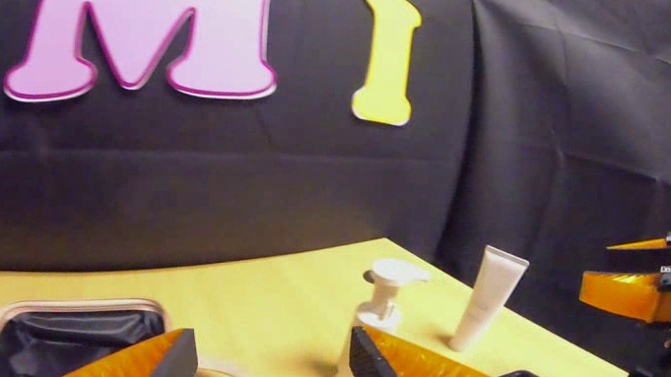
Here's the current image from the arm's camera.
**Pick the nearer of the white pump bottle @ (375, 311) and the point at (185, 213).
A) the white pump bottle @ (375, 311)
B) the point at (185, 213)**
A

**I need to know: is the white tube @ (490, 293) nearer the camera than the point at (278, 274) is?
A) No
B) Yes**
B

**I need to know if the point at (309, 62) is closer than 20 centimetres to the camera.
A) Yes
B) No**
B

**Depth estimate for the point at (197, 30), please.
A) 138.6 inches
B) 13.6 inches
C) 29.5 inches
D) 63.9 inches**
B

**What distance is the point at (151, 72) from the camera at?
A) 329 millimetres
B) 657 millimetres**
A

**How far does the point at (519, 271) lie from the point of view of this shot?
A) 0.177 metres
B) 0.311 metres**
B

